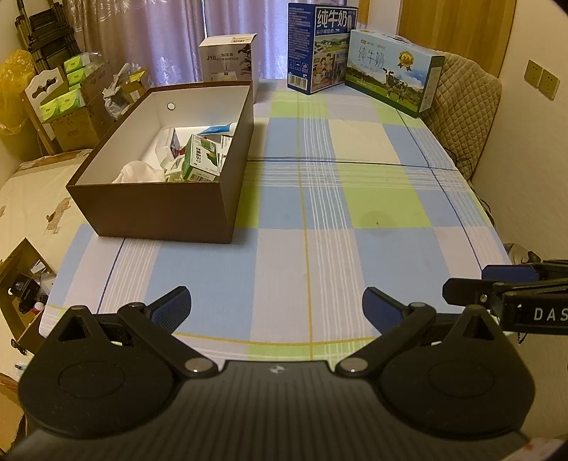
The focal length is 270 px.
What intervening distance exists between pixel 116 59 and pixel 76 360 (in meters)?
2.05

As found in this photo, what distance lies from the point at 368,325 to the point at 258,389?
0.28 m

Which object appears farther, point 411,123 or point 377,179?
point 411,123

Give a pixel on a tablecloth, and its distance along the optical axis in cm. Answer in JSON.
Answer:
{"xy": [373, 198], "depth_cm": 44.3}

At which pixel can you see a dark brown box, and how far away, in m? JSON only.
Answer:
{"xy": [153, 212], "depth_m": 0.327}

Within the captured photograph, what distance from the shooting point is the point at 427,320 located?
0.08 metres

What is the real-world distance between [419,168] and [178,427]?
59.1 centimetres

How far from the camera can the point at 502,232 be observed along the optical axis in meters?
0.76

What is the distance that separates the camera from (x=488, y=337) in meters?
0.06

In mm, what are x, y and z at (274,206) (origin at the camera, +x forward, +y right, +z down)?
(427, -5, -28)

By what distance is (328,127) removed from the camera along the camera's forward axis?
1.945 ft

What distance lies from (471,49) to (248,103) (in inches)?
35.04

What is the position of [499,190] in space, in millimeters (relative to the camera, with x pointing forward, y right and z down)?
(775, 894, -134)

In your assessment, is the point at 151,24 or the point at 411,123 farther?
the point at 151,24

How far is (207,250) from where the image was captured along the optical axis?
0.37 meters

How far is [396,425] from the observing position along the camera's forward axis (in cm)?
3.8

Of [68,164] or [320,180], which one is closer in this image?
[320,180]

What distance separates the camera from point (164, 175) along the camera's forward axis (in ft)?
1.47

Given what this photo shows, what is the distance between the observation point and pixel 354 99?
0.70 meters
